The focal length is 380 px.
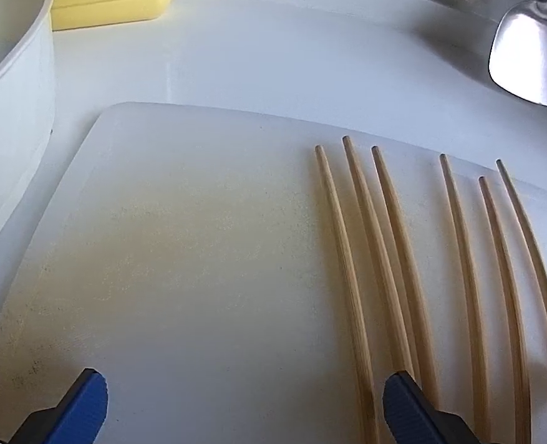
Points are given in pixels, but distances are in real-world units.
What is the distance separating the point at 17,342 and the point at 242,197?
0.11 m

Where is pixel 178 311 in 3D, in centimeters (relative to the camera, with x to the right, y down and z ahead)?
(-3.4, 3.2, 13.3)

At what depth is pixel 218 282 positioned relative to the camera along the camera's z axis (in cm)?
14.2

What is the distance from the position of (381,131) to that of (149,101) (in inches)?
5.55

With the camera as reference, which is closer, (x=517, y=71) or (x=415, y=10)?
(x=517, y=71)

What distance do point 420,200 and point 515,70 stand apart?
219 mm

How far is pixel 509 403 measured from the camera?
0.12m

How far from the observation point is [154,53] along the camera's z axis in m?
0.25

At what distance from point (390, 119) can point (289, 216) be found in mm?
118

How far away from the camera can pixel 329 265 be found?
0.15 metres

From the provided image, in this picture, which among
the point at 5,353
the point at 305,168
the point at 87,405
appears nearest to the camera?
the point at 87,405

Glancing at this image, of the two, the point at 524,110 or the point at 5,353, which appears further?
the point at 524,110

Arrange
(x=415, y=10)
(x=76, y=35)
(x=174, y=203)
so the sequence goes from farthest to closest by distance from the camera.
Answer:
(x=415, y=10)
(x=76, y=35)
(x=174, y=203)

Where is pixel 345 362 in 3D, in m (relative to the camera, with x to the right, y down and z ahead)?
(0.027, 0.050, 0.129)

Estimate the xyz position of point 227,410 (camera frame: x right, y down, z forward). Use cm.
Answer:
(-1.5, 6.2, 11.5)

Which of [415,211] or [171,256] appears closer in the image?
[171,256]

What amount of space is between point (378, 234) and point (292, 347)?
0.06m

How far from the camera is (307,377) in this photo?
124 mm

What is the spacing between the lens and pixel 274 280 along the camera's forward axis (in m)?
0.14

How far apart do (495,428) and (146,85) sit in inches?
10.34

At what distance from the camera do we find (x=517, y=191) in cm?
20.0

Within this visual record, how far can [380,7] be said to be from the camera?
325mm

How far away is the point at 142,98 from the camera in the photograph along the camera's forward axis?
0.715 feet
